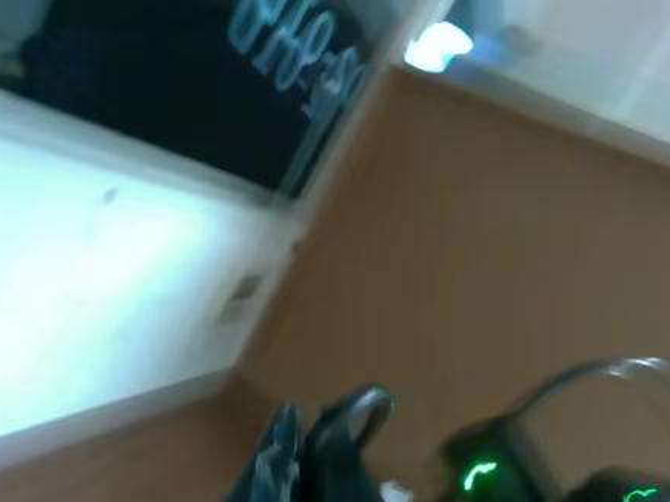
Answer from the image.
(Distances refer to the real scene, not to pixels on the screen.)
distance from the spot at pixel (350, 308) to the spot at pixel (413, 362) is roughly 0.17m
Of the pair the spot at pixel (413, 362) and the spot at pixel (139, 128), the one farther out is the spot at pixel (413, 362).
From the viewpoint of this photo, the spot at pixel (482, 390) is 0.94m away.
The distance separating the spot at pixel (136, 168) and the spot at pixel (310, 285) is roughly 0.56m.
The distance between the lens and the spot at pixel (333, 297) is 1.05m.
